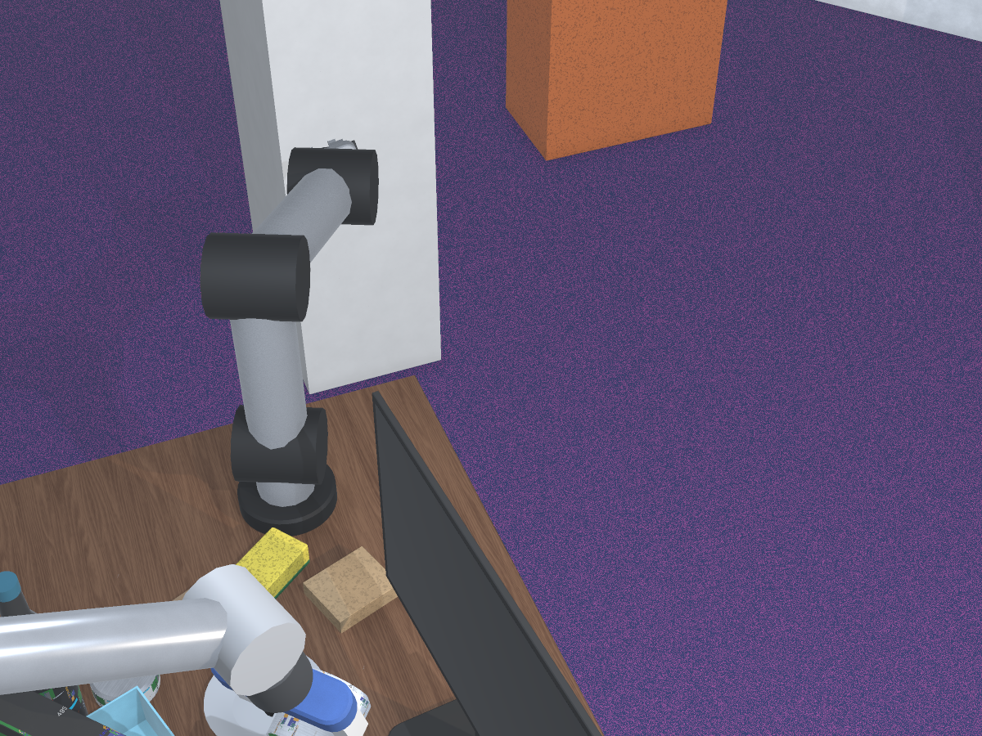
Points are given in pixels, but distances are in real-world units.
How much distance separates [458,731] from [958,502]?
1581 millimetres

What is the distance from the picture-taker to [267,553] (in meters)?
1.874

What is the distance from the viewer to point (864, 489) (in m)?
2.913

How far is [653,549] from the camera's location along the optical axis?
2.790 metres

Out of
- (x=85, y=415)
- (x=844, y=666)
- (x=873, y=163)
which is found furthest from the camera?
(x=873, y=163)

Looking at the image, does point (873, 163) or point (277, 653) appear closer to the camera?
point (277, 653)

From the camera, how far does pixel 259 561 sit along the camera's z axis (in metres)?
1.863

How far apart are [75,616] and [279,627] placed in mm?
156

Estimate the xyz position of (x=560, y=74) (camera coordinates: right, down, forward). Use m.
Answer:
(0.187, -0.787, 3.644)

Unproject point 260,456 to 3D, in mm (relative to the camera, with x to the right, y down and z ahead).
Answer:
(-315, 121, 1862)

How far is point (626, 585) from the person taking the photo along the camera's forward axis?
2722 millimetres

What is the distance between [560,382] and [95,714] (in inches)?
66.26

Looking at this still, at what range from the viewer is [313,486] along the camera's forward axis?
6.441 feet

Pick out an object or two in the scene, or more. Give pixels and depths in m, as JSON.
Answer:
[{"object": "box", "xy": [350, 589], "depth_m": 1.844}]

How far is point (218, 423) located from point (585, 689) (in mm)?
1053

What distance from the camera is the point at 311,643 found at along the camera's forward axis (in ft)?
5.938

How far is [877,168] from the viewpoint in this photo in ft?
12.464

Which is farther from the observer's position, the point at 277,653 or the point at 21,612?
the point at 21,612
